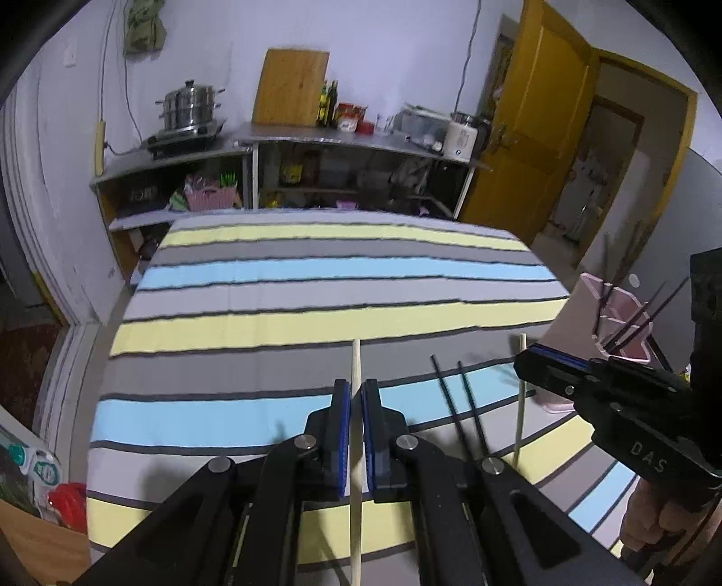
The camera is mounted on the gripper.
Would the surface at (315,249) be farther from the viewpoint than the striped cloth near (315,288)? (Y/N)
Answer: Y.
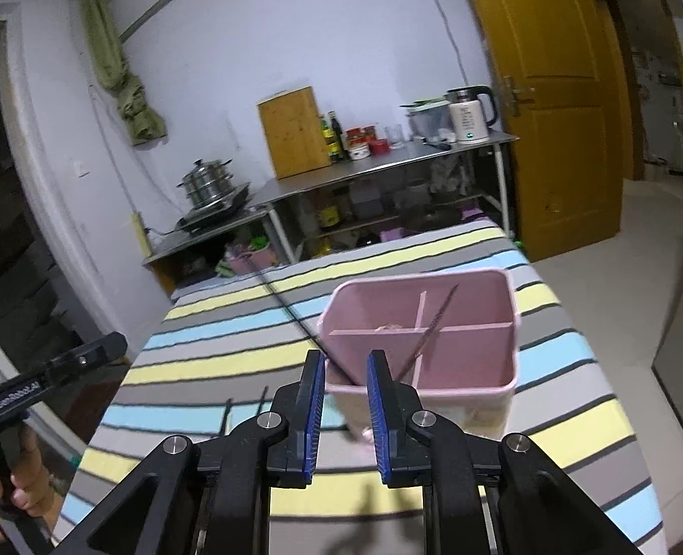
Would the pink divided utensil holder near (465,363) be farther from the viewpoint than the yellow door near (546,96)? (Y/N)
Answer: N.
